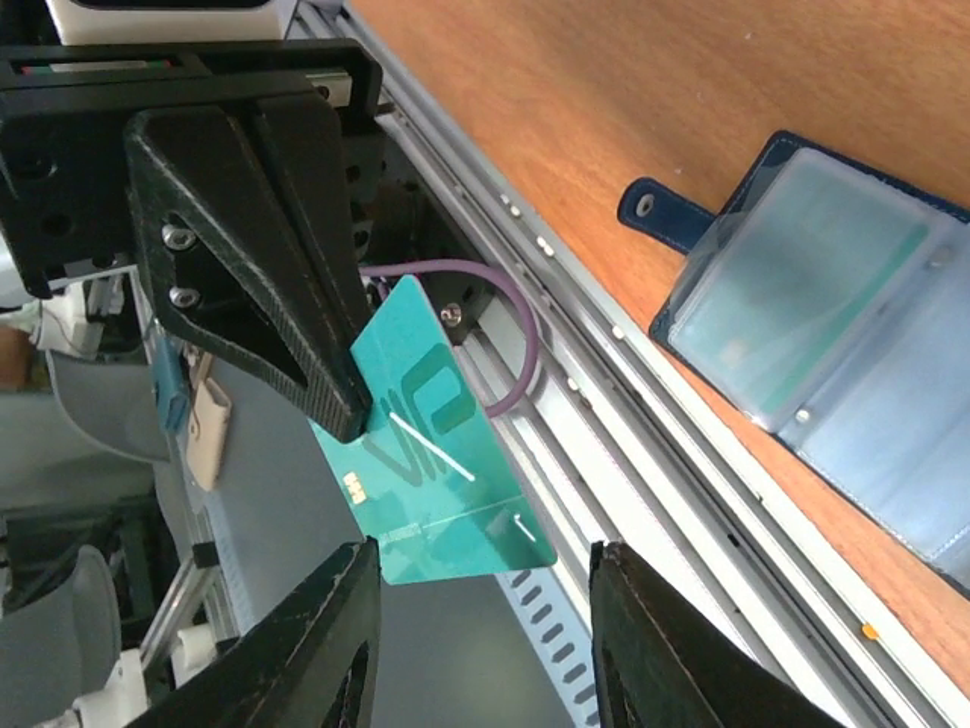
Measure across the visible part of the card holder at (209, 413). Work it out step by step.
Physical size ≈ 11.6 cm
Edge pixels: (197, 482), (216, 382)
Size in the image = √((216 - 197)² + (482 - 382)²) = 102 px
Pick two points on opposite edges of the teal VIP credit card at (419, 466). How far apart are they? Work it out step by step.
Physical size ≈ 5.2 cm
Edge pixels: (356, 339), (474, 575)
Size in the image = √((474 - 356)² + (575 - 339)²) = 264 px
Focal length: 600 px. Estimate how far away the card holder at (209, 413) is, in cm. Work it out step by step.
Distance = focal length · physical size / size in the image = 600 · 11.6 / 102 = 68.2 cm
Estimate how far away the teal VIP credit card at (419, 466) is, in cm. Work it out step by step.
Distance = focal length · physical size / size in the image = 600 · 5.2 / 264 = 11.8 cm
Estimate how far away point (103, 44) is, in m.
0.14
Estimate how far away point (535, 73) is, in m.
0.34
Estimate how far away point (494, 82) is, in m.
0.37
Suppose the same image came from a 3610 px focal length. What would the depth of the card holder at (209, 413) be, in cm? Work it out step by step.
Distance = focal length · physical size / size in the image = 3610 · 11.6 / 102 = 410.5 cm
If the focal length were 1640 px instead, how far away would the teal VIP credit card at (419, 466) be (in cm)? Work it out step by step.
Distance = focal length · physical size / size in the image = 1640 · 5.2 / 264 = 32.3 cm
